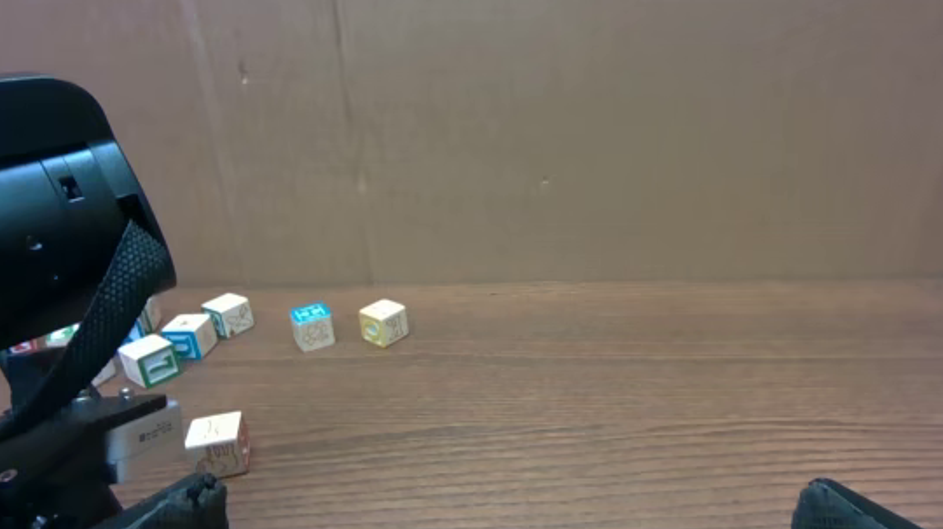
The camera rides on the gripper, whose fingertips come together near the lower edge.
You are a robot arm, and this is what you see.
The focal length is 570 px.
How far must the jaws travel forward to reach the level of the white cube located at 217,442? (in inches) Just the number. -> 8.1
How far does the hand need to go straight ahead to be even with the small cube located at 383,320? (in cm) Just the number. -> 37.5
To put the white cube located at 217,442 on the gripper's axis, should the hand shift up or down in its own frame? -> down
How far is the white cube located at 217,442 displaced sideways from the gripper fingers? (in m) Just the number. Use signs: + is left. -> 0.191
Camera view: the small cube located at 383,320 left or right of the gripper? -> left
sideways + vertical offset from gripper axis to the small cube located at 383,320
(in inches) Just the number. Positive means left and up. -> (5.0, -6.1)
